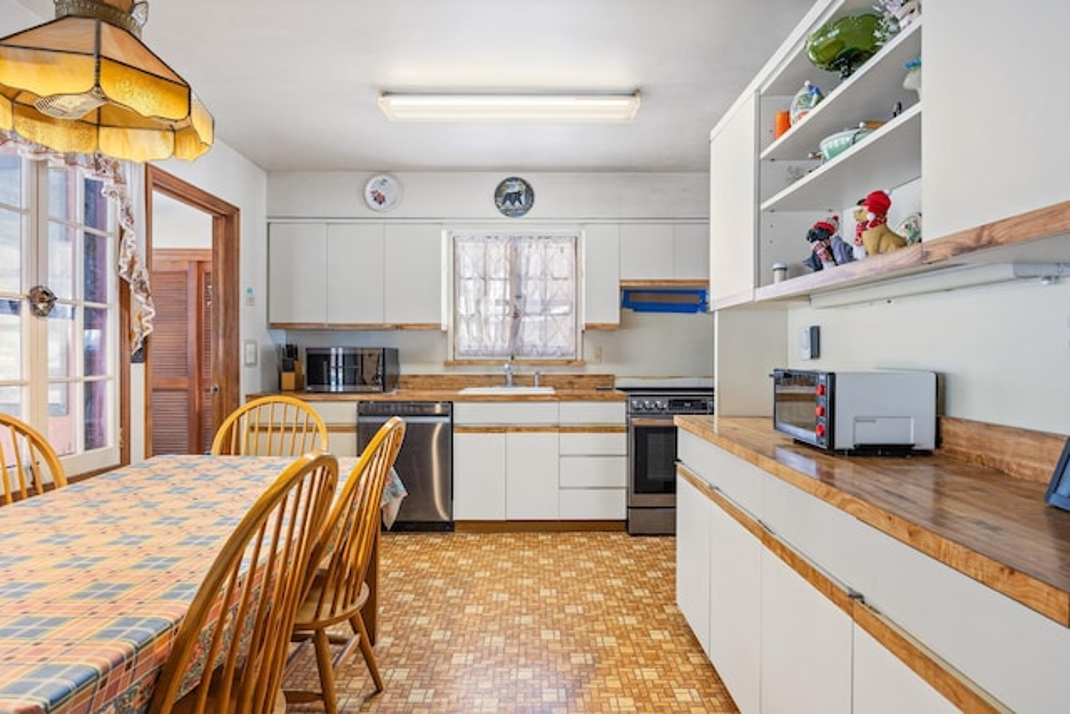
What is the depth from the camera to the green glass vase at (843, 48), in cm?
174.9
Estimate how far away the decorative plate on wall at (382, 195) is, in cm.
423.8
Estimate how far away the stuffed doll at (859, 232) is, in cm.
188.8
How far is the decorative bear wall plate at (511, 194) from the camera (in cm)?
425.4
